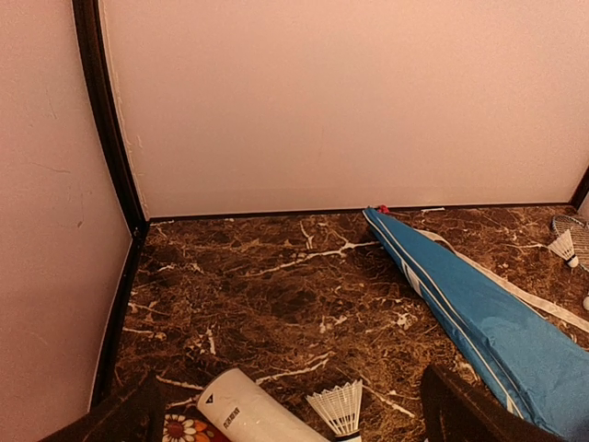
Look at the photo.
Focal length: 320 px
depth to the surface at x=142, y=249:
50.8 cm.
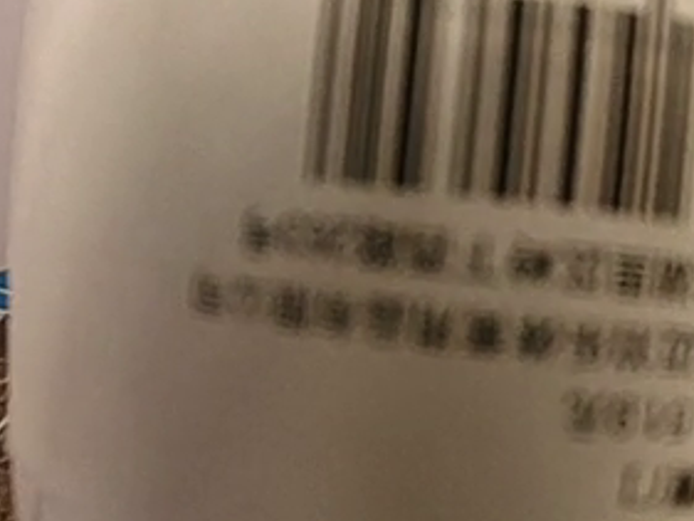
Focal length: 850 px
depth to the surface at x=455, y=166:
4.2 cm.
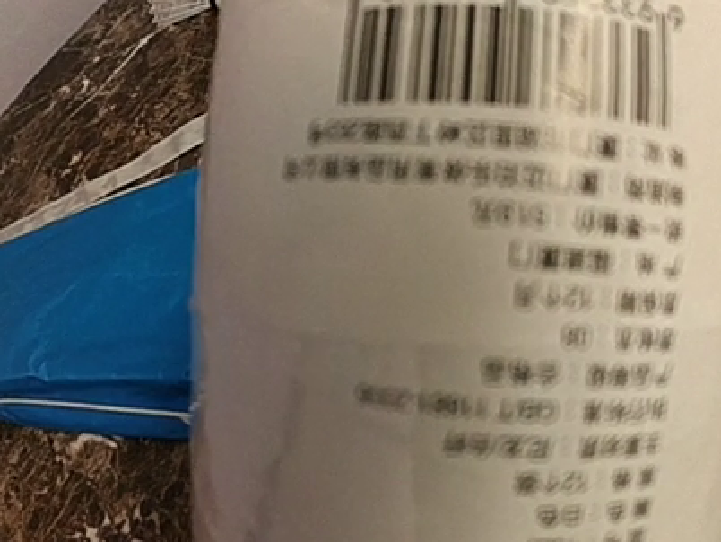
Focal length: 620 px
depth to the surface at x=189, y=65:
49.3 cm.
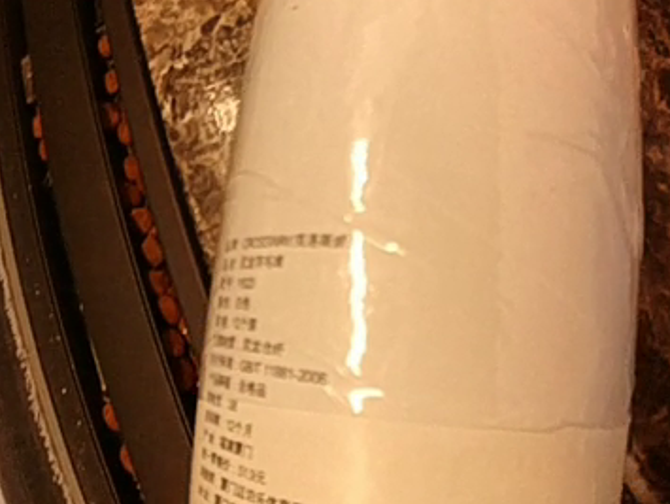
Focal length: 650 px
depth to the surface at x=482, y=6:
7.5 cm.
